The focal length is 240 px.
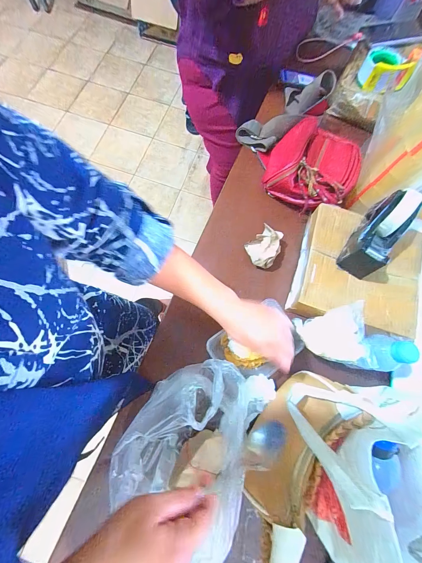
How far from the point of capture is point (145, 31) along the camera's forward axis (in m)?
1.699

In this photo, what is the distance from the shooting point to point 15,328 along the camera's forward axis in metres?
0.175

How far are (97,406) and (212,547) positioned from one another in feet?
0.719

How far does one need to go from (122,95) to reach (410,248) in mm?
1942

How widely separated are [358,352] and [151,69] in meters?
2.178

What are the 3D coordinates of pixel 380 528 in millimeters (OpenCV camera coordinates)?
(169, 246, 237)

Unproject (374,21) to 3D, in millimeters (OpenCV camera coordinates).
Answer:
(530, -843, 770)

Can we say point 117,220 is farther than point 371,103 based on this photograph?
No

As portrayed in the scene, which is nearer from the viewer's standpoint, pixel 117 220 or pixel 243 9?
pixel 117 220

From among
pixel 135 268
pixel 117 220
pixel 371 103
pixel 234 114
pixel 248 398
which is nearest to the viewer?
pixel 117 220

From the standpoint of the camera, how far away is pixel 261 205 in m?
0.596

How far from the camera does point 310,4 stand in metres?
0.628

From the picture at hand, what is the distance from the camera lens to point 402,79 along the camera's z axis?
58.1 cm

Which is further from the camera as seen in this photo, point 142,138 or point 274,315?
point 142,138

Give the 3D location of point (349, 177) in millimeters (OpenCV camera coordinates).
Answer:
(311, -233, 534)

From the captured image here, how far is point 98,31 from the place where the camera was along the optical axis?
1.702 metres

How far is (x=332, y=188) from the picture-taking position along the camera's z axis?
0.528m

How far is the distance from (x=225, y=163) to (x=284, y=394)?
0.865 m

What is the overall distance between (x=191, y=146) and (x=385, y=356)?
1.579m

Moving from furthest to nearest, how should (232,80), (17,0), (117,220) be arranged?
(17,0) > (232,80) > (117,220)

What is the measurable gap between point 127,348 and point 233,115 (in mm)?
801

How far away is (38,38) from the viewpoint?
71.18 inches

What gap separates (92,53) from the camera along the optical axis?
5.750 feet
